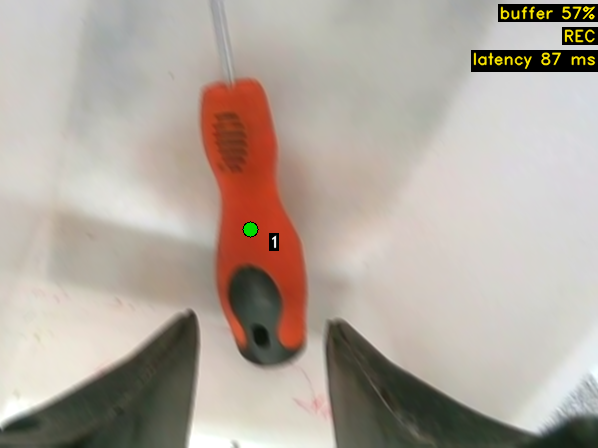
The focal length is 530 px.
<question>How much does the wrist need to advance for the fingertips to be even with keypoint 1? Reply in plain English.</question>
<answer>I'd say 14mm.</answer>
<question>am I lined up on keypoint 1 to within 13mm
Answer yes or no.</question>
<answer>no</answer>
